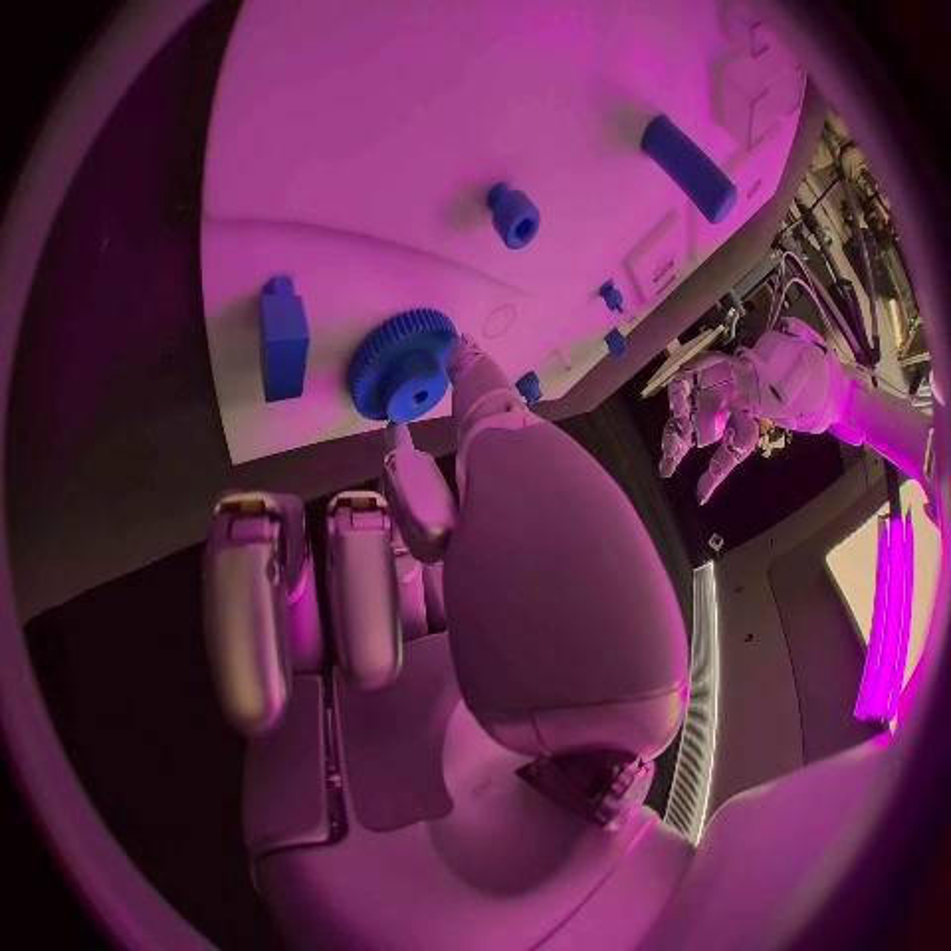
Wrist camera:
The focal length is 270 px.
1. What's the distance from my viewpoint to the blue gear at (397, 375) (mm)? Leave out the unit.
121
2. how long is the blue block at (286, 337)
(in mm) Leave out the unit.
33
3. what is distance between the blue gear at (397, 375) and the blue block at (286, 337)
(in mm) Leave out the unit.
63
